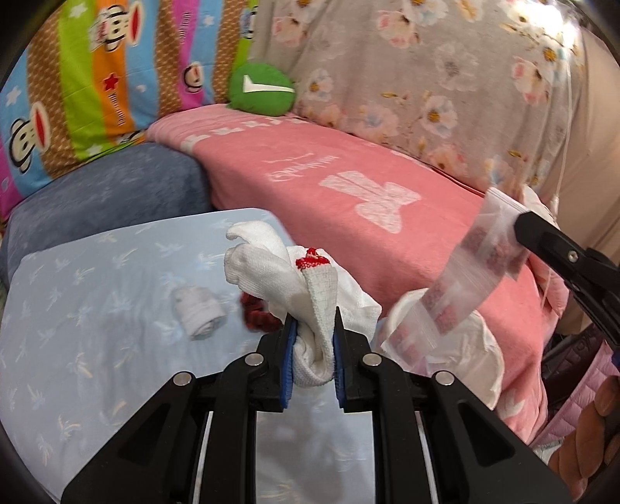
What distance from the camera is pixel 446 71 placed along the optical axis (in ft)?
2.013

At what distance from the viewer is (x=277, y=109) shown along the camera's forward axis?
3.399ft

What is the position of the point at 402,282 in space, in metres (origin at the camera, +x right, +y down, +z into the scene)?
(0.171, 0.056, 0.445)

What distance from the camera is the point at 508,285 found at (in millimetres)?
429

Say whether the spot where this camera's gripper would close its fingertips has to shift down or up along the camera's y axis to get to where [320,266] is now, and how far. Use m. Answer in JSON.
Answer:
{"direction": "up", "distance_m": 0.029}

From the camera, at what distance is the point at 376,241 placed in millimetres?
448

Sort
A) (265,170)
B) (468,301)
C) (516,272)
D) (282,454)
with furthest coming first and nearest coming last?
(265,170) → (282,454) → (468,301) → (516,272)

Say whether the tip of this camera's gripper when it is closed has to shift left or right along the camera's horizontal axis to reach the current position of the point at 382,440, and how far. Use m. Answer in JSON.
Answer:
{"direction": "right", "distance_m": 0.017}

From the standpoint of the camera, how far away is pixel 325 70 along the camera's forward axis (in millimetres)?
871

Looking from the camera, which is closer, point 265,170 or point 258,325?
point 258,325

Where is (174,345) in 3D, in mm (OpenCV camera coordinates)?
(-177, 116, 246)

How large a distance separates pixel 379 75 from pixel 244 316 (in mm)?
1025

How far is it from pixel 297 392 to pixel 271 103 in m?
1.199

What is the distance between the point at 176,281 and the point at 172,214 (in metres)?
0.426

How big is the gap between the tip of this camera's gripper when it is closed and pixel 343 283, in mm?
38

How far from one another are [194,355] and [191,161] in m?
0.630

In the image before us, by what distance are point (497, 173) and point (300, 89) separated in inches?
39.91

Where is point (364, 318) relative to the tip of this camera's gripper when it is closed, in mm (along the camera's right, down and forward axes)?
(33, 8, 21)

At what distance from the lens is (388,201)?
561 mm

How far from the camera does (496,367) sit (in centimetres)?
29.6

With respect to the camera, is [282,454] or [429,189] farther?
[429,189]

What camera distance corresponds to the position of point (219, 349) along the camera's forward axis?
0.860 feet

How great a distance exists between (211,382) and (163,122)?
1050mm

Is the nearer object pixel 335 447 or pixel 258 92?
pixel 335 447

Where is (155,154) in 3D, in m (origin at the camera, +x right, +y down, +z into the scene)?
(-0.560, -0.345, 0.642)

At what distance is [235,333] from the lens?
284 millimetres

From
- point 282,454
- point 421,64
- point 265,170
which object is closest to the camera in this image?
point 282,454
